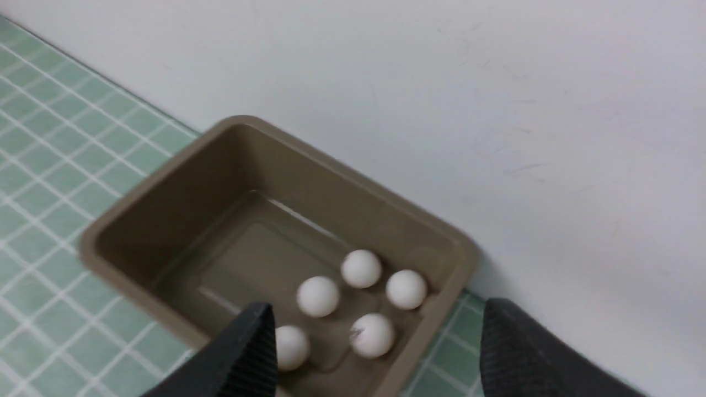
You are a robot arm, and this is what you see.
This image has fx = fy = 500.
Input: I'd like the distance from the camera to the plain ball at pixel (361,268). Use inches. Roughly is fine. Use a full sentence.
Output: Along the camera's viewing axis, the plain ball at pixel (361,268) is 19in out.
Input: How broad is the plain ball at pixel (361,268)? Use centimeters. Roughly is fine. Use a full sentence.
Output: Edge to edge, the plain ball at pixel (361,268) spans 4cm.
